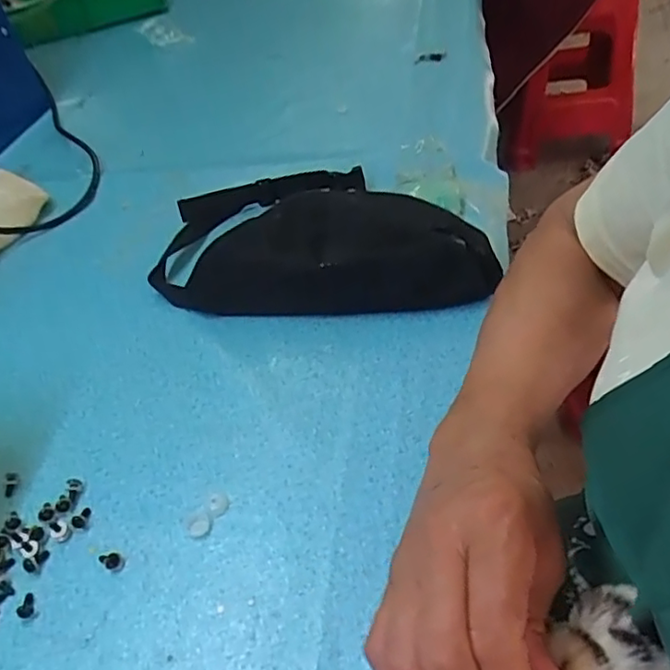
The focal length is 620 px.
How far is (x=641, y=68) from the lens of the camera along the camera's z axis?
2477 mm

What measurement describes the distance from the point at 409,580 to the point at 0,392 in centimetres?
41.7

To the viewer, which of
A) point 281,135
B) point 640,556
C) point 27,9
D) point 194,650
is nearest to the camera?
point 640,556

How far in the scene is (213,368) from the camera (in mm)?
525

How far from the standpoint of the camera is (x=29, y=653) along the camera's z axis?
37.8 centimetres

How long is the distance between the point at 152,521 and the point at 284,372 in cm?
15.5

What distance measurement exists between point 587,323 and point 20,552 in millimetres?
407

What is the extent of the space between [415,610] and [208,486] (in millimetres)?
239

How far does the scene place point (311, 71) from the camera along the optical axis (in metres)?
1.213

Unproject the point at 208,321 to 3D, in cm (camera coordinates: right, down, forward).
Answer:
(-11.5, -1.2, 56.2)

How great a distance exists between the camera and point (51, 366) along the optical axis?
0.544 meters

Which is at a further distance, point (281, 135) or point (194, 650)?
point (281, 135)

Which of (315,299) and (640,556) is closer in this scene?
(640,556)

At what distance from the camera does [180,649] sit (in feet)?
1.215

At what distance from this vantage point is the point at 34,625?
390 millimetres

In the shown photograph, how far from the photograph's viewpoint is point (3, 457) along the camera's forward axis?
48.1cm

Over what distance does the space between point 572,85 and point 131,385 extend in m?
2.176

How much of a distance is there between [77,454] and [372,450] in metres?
0.228

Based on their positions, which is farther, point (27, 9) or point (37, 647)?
point (27, 9)

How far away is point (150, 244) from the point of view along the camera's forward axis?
2.202 ft

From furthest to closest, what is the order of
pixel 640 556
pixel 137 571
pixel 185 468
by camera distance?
pixel 185 468
pixel 137 571
pixel 640 556

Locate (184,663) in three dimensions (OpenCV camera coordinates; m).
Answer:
(-0.089, 0.193, 0.365)

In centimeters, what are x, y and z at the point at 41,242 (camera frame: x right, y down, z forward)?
(-31.1, -9.8, 65.9)
